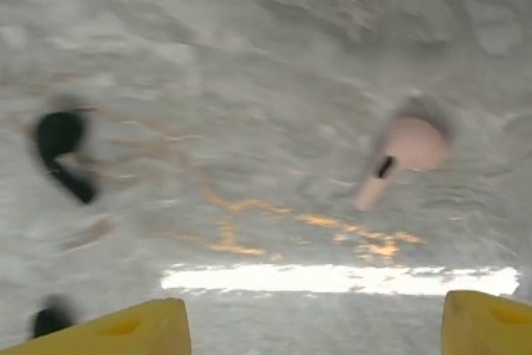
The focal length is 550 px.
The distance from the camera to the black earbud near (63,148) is eighteen centimetres.
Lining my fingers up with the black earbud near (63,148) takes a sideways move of eight centimetres to the left.
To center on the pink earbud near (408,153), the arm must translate right.
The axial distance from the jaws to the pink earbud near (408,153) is six centimetres.
